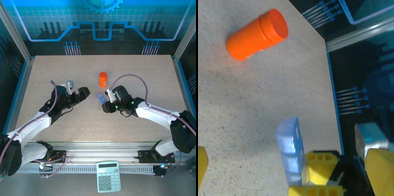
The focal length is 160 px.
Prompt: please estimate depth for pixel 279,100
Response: roughly 39.6 centimetres

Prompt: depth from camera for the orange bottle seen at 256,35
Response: roughly 24.8 centimetres

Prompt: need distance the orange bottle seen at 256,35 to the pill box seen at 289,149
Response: roughly 18.1 centimetres

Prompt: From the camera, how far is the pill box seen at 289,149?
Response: roughly 17.2 centimetres

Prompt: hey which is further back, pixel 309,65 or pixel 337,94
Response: pixel 337,94

